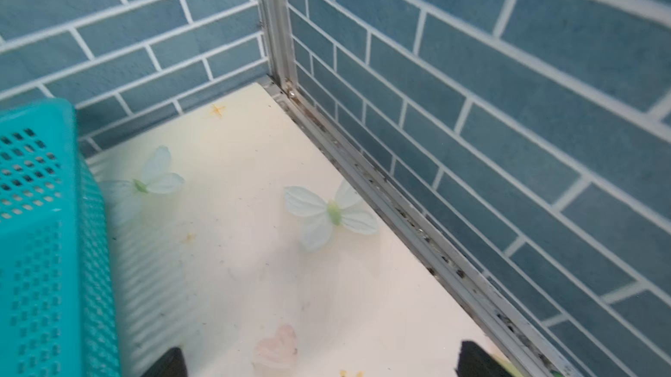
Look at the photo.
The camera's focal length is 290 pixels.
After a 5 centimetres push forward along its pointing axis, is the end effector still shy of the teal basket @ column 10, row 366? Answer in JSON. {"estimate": true}
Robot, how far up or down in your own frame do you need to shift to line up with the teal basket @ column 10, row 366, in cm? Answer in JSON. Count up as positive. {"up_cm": -15.9}
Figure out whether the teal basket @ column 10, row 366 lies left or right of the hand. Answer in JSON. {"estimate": "left"}
